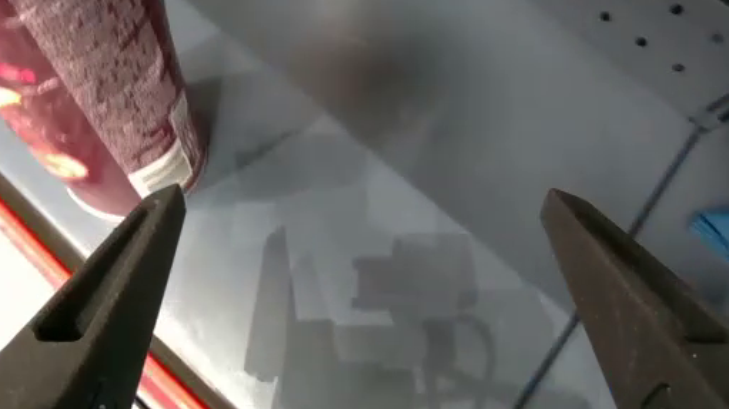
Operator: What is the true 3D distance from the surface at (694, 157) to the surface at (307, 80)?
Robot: A straight line from the surface at (694, 157) to the surface at (307, 80) would be 230 mm long.
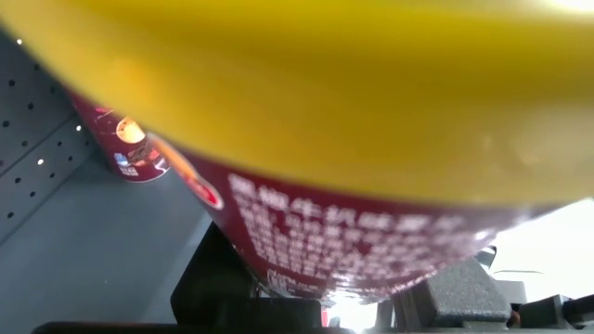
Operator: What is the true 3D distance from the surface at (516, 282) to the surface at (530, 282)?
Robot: A straight line from the surface at (516, 282) to the surface at (530, 282) would be 21 mm long.
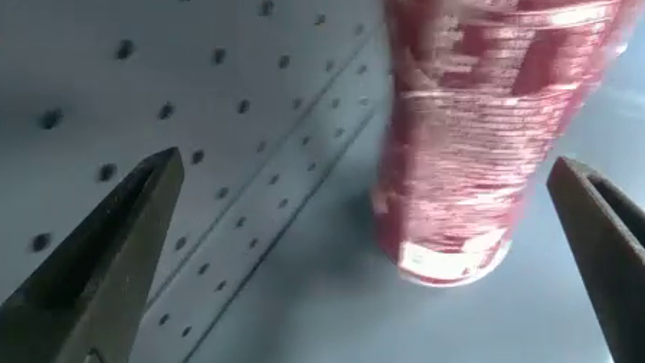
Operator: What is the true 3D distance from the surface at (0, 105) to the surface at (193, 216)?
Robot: A straight line from the surface at (0, 105) to the surface at (193, 216) would be 82 mm long.
